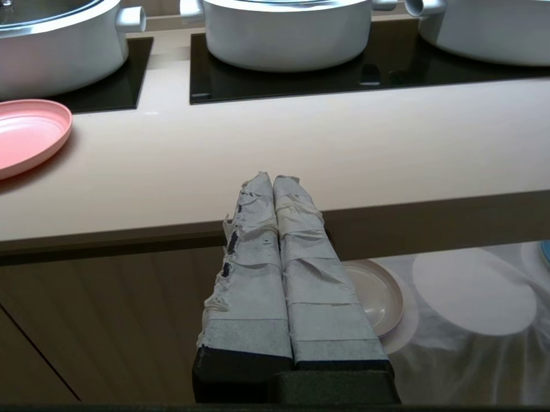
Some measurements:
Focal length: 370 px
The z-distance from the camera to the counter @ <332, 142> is 50 centimetres.
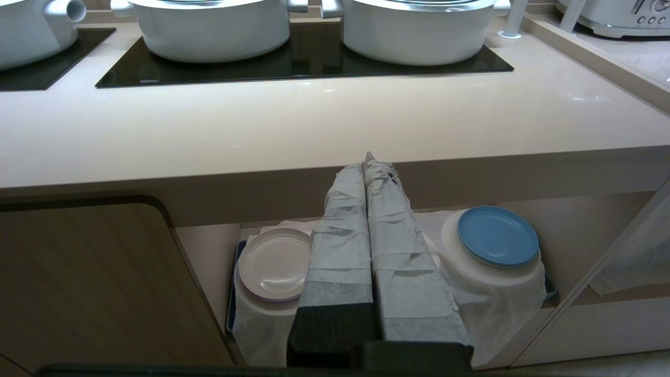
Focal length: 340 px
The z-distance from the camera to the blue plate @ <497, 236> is 87 centimetres.
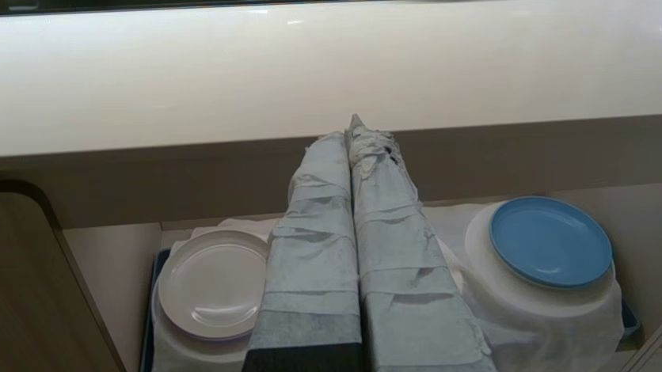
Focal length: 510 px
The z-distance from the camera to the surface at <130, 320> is 70 centimetres.
